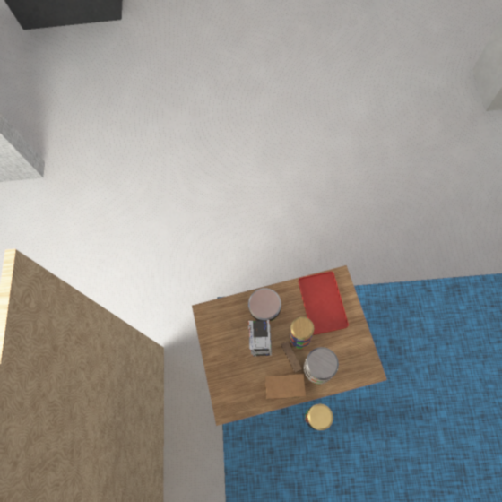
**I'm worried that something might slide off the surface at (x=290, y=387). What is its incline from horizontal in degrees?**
0

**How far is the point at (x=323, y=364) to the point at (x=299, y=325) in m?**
0.10

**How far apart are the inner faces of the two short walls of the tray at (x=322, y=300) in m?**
0.15

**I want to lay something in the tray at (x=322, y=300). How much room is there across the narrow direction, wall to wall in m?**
0.09

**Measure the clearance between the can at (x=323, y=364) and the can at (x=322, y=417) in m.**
0.05

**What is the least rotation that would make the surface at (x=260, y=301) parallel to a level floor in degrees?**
0

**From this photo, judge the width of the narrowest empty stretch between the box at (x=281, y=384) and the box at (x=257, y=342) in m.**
0.05

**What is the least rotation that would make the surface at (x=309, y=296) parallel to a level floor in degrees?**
1

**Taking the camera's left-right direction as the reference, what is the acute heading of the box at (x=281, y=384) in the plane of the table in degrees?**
4

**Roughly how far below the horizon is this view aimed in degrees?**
68

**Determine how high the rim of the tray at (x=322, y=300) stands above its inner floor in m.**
0.01

